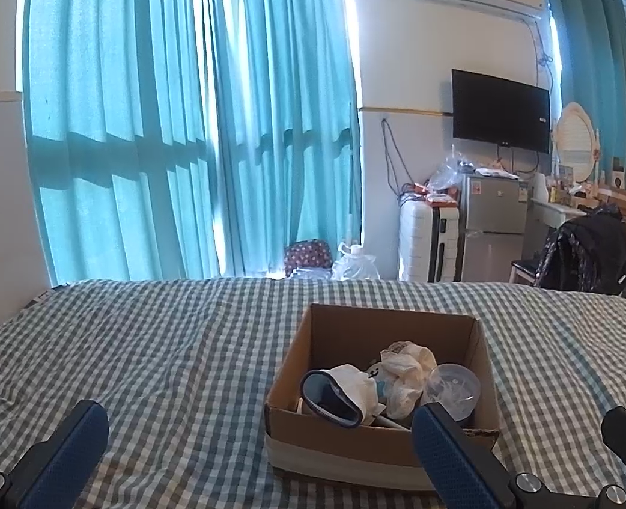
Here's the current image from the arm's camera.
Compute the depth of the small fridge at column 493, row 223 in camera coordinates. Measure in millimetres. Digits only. 1918
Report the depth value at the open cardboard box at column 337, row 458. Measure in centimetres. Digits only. 30.8
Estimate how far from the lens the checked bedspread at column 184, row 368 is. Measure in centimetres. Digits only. 47.9
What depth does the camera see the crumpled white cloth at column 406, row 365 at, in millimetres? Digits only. 399
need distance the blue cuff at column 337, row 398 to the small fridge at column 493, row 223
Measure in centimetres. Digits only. 193.2
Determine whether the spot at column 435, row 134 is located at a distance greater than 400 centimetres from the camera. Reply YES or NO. NO
